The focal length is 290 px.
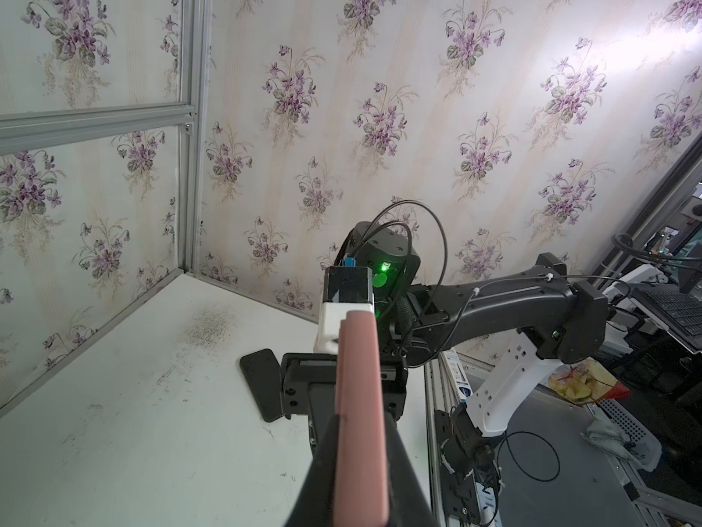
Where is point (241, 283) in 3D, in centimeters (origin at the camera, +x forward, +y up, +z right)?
(91.5, -5.5, -33.1)

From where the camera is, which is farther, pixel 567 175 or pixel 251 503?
pixel 567 175

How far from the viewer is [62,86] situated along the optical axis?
1.502ft

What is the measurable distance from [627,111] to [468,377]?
0.680 metres

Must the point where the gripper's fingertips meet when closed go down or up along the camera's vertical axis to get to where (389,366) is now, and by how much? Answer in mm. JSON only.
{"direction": "down", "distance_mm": 33}

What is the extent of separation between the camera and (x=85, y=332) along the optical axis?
0.628 metres

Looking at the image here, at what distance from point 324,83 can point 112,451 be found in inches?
28.81

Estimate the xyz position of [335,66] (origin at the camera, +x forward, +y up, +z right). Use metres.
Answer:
(0.629, 0.393, -0.032)

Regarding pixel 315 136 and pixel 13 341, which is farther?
pixel 315 136

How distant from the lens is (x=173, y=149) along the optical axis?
70.6cm

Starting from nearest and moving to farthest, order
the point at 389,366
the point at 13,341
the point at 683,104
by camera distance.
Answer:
the point at 389,366
the point at 13,341
the point at 683,104

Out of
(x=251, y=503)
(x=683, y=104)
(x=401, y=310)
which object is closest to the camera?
(x=401, y=310)

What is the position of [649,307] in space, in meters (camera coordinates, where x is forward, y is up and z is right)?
(0.620, -0.089, 0.652)

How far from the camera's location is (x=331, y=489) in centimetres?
6.6

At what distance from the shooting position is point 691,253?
0.544 m

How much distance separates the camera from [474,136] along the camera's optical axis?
644mm

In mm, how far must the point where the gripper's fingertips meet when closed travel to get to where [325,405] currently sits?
138

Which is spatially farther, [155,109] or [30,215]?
[155,109]

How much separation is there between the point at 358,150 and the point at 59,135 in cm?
50.9

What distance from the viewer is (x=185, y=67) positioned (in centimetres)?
64.0

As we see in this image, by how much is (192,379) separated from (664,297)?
1058mm

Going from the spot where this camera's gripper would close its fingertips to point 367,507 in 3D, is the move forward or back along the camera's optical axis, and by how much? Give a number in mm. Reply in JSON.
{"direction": "back", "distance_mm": 34}

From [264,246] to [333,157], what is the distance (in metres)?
0.312

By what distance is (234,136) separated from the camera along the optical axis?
723 mm

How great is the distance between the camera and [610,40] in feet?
1.739

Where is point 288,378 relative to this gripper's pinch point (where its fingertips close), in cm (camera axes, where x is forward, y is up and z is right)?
(14.0, -3.5, -5.2)

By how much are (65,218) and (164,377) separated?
314mm
